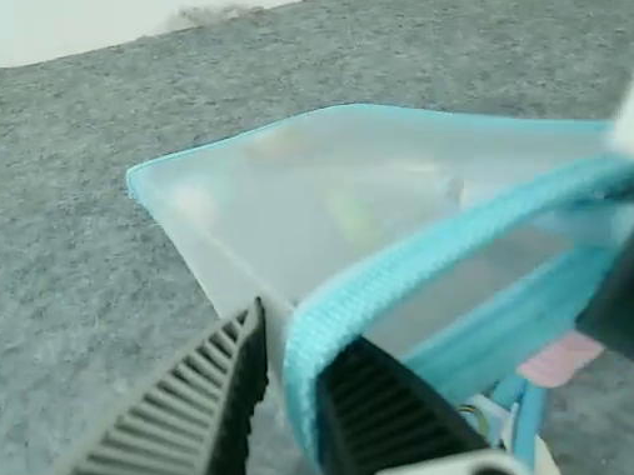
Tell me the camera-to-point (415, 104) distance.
Around 325 mm
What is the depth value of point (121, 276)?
Around 260 mm
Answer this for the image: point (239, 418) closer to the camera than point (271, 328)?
Yes
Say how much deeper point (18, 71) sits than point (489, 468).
Around 326 mm
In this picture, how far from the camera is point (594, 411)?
Around 193 mm
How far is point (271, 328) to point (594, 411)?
Around 128 mm
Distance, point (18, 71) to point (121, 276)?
Around 231 mm
